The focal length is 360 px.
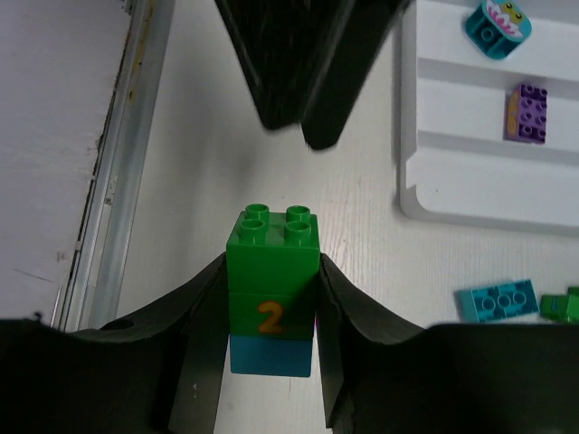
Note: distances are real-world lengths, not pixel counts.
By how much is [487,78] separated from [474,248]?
0.187 meters

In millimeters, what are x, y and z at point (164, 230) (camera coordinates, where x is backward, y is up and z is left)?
(-323, -7, 115)

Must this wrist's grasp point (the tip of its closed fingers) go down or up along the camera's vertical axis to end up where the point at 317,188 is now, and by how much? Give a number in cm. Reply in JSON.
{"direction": "up", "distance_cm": 5.0}

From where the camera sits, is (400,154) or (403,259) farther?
(400,154)

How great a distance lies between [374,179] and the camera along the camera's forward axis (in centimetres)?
35.7

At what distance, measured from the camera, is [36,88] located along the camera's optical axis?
333mm

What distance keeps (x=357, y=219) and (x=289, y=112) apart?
24.9 centimetres

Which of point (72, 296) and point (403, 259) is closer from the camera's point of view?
point (72, 296)

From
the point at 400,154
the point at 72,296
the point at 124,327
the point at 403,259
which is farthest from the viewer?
the point at 400,154

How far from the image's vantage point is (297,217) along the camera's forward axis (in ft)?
0.429

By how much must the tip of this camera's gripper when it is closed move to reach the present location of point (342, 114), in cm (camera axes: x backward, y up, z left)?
(-2.0, 6.8, -3.2)

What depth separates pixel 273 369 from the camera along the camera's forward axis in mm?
142

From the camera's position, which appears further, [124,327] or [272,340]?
[272,340]

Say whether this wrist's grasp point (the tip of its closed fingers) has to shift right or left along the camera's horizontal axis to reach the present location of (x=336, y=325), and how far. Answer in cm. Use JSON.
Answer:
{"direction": "right", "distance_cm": 1.7}

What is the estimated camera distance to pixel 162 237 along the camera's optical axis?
322 millimetres

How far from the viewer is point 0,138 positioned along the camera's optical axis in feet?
1.047

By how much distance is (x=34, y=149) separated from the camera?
12.62 inches

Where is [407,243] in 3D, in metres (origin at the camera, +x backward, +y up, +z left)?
(-0.347, -0.021, -0.115)

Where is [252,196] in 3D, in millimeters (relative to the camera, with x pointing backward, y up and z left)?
(-339, 25, 35)

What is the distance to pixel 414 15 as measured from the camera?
36.4cm

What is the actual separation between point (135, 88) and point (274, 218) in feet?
0.962

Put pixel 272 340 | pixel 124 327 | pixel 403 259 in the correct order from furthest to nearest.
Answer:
pixel 403 259, pixel 272 340, pixel 124 327

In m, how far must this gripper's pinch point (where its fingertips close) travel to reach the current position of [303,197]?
0.200

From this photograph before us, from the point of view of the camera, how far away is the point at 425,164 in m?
0.364

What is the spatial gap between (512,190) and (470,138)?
0.241ft

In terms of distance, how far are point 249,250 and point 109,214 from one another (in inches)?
9.97

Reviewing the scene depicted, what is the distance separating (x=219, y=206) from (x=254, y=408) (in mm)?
181
